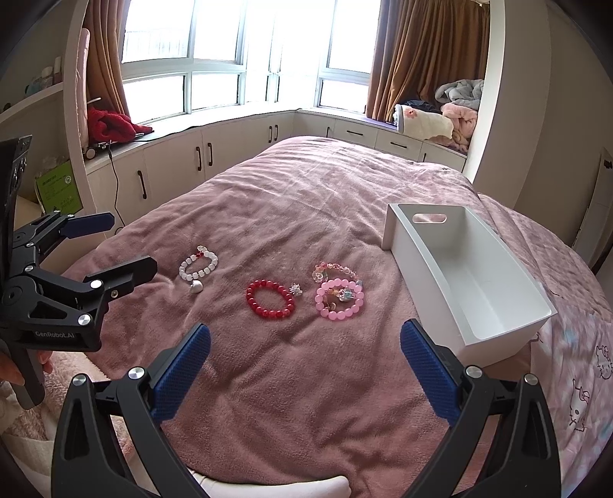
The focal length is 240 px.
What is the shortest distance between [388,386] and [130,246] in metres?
0.49

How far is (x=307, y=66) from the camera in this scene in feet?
6.41

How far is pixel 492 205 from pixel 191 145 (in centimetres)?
136.0

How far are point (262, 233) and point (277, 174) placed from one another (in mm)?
274

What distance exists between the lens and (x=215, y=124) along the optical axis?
1031 mm

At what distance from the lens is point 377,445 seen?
18.7 centimetres

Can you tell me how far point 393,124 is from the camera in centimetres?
176.8

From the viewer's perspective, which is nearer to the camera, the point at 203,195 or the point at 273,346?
the point at 273,346

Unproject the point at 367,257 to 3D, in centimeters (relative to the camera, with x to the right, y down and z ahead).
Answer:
(11.3, 0.4, 41.9)

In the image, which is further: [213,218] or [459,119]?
[459,119]

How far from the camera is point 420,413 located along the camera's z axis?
8.04 inches

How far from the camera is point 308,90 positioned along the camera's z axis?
213.7 cm

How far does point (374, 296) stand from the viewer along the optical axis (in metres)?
0.35

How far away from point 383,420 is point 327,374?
0.296 feet

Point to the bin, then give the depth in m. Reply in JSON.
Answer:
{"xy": [467, 276], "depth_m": 0.377}

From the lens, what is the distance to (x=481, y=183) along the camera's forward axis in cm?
118.2

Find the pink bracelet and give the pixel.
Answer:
(339, 301)

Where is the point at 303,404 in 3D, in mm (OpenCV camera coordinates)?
(-3, 167, 225)

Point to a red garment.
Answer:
(109,125)
